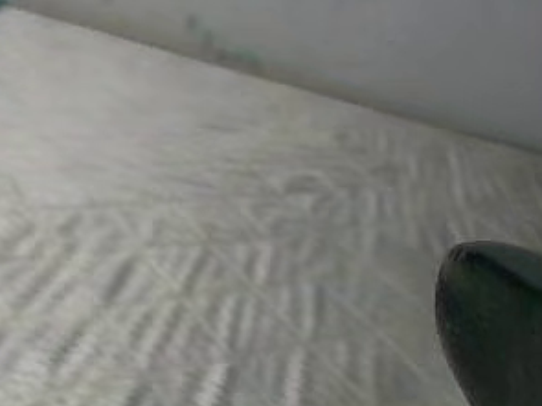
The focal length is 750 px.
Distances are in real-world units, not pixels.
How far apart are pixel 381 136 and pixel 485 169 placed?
7.05 inches

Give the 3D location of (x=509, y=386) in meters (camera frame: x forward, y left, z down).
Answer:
(0.090, -0.027, 0.021)

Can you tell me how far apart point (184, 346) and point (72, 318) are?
0.111m

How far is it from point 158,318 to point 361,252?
324mm

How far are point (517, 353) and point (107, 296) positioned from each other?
68.9 centimetres

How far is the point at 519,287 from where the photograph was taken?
0.089 meters

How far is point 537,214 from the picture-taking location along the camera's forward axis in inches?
47.70

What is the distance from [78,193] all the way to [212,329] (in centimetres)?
27.3

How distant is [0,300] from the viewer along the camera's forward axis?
0.693m

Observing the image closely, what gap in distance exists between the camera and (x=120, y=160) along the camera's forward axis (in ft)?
3.317

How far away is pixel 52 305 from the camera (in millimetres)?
709

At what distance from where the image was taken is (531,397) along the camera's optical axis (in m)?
0.085

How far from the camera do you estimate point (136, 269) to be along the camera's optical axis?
80.1 cm

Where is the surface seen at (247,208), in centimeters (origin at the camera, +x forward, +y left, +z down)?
(99.0, 3.3, 0.8)

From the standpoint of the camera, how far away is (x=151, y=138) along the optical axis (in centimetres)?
109.7

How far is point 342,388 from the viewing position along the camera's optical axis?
731 millimetres

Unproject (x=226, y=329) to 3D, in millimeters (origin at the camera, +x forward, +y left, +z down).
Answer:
(757, 46, 128)

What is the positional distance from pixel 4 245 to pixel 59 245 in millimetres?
60
